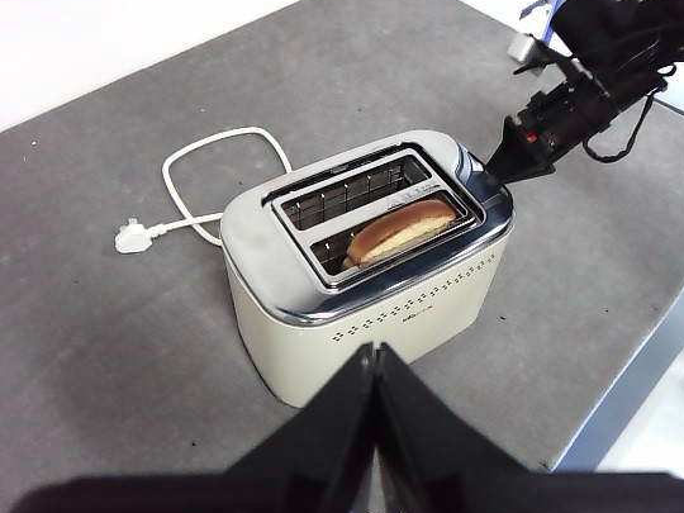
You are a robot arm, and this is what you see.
ok so point x=221, y=271 and point x=417, y=174, which one is further away from the camera in this shot
Tell me briefly.
=> Of point x=221, y=271 and point x=417, y=174, the more distant from the viewpoint is point x=221, y=271.
What depth does the camera see point x=461, y=416 at? (Unit: mm) Tell me briefly.
=> The distance between the lens and point x=461, y=416 is 571 mm.
For point x=58, y=422 and point x=618, y=284, whose distance to the camera is larger? Tell me briefly.
=> From the camera's viewpoint, the farther of point x=58, y=422 and point x=618, y=284 is point x=618, y=284.
How far from the camera would you say point x=431, y=337 is? (Unit: mm) Tell me briefly.
=> Relative to the camera, point x=431, y=337 sits at a depth of 562 mm.
what is distance of point x=123, y=394 to the camera
(Unit: mm) Tell me briefly.
=> Point x=123, y=394 appears at a camera distance of 573 mm.
